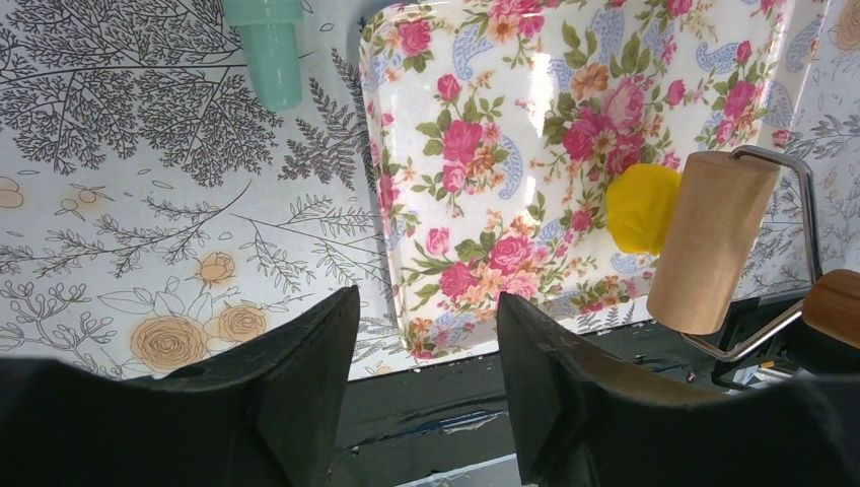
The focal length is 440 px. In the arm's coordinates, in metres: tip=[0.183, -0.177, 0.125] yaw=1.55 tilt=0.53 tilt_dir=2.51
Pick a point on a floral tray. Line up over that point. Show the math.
Floral tray: pixel (487, 122)
Going straight down, the gripper lands at: (363, 197)
Offset right in the image ≈ 0.072 m
Offset up in the image ≈ 0.039 m
Image right, in the arm's axes = (cos(yaw), sin(yaw)) = (cos(1.55), sin(1.55)) = (0.021, 1.000)
Image up, in the arm's axes = (-sin(yaw), cos(yaw)) = (-1.000, 0.021)
Move = offset right × image right + offset up × image up = 0.072 × (0.021, 1.000) + 0.039 × (-1.000, 0.021) = (-0.037, 0.073) m
New position = tip + move = (0.183, -0.177) + (-0.037, 0.073) = (0.146, -0.104) m
Distance to move = √((-0.037)² + 0.073²) = 0.082 m
Lined up before moving (within 0.02 m)? 0.082 ≥ 0.02, so no
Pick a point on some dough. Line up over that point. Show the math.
Dough: pixel (641, 208)
Going straight down, the gripper lands at: (363, 197)
Offset right in the image ≈ 0.164 m
Offset up in the image ≈ -0.013 m
Image right, in the arm's axes = (cos(yaw), sin(yaw)) = (cos(1.55), sin(1.55)) = (0.021, 1.000)
Image up, in the arm's axes = (-sin(yaw), cos(yaw)) = (-1.000, 0.021)
Move = offset right × image right + offset up × image up = 0.164 × (0.021, 1.000) + (-0.013) × (-1.000, 0.021) = (0.016, 0.164) m
New position = tip + move = (0.183, -0.177) + (0.016, 0.164) = (0.199, -0.013) m
Distance to move = √(0.016² + 0.164²) = 0.165 m
Lined up before moving (within 0.02 m)? 0.165 ≥ 0.02, so no
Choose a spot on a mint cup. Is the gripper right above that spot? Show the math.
Mint cup: pixel (266, 51)
Going straight down, the gripper lands at: (363, 197)
Offset right in the image ≈ -0.042 m
Offset up in the image ≈ 0.077 m
Image right, in the arm's axes = (cos(yaw), sin(yaw)) = (cos(1.55), sin(1.55)) = (0.021, 1.000)
Image up, in the arm's axes = (-sin(yaw), cos(yaw)) = (-1.000, 0.021)
Move = offset right × image right + offset up × image up = -0.042 × (0.021, 1.000) + 0.077 × (-1.000, 0.021) = (-0.078, -0.040) m
New position = tip + move = (0.183, -0.177) + (-0.078, -0.040) = (0.105, -0.217) m
Distance to move = √((-0.078)² + (-0.040)²) = 0.088 m
Lined up (within 0.02 m)? 0.088 ≥ 0.02, so no
